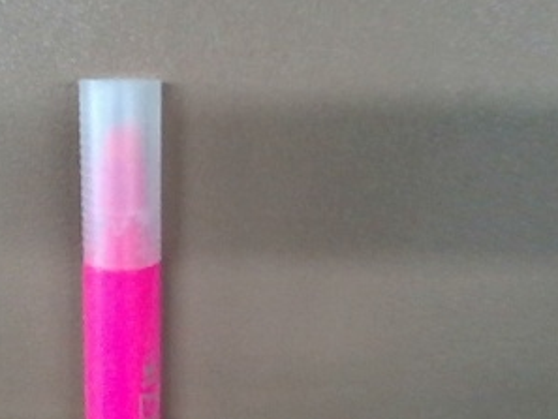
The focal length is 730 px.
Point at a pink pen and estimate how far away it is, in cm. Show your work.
Position in the image: (119, 109)
Endpoints: (85, 383), (158, 383)
Size in pixels = 158 - 85 = 73 px
Physical size: about 1.4 cm
Depth = focal length * physical size / size in pixels = 730 * 1.4 / 73 = 14.0 cm
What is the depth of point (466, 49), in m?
0.135
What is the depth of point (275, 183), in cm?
14.2
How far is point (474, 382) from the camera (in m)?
0.149
